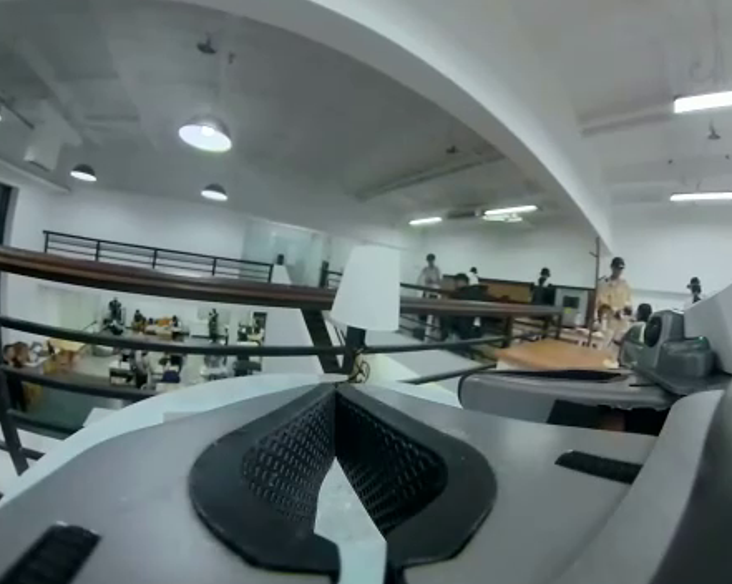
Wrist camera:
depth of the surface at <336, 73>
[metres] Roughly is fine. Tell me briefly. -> The surface at <336, 73> has a depth from the camera of 2.2 m.
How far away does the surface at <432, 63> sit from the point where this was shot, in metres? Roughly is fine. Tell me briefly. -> Looking through the camera, the surface at <432, 63> is about 1.0 m away.
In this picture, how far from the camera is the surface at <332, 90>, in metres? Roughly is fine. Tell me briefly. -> The distance between the lens and the surface at <332, 90> is 2.5 m.
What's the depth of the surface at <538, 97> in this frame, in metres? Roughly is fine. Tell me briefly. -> The distance between the lens and the surface at <538, 97> is 1.7 m.
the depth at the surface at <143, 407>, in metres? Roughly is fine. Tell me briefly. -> The distance between the lens and the surface at <143, 407> is 0.3 m.
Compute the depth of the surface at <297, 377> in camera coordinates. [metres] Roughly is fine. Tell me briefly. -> The camera is separated from the surface at <297, 377> by 0.7 m.
